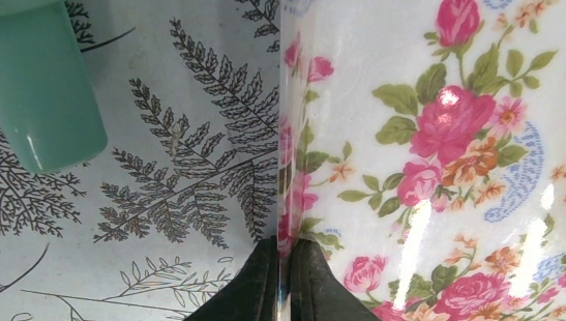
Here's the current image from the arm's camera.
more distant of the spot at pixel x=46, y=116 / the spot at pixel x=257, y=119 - the spot at pixel x=257, y=119
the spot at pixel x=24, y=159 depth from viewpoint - 9.7 cm
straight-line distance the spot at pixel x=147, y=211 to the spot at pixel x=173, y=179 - 1.4 cm
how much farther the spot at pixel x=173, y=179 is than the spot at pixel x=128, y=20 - 2.4 cm
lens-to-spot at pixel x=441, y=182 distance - 14.3 cm
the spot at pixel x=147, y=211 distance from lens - 13.4 cm
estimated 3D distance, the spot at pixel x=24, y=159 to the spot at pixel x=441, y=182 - 11.7 cm
